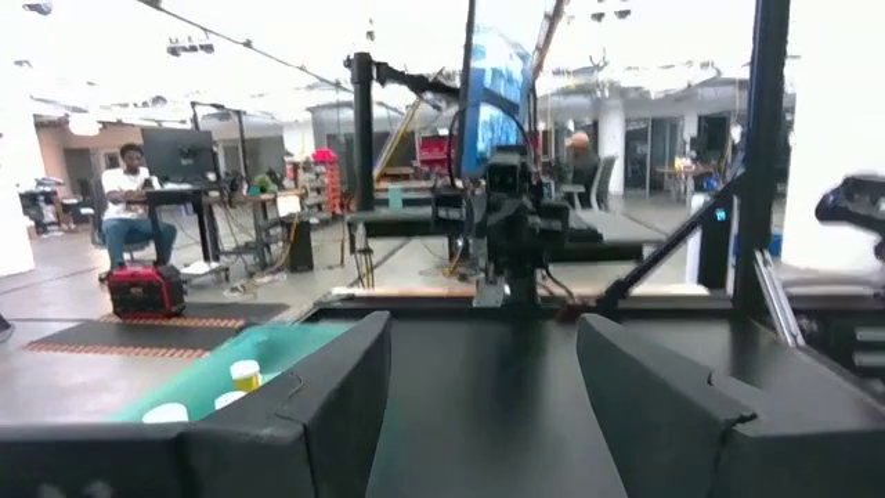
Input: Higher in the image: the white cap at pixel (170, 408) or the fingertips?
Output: the fingertips
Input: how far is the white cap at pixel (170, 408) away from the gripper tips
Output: 39 cm
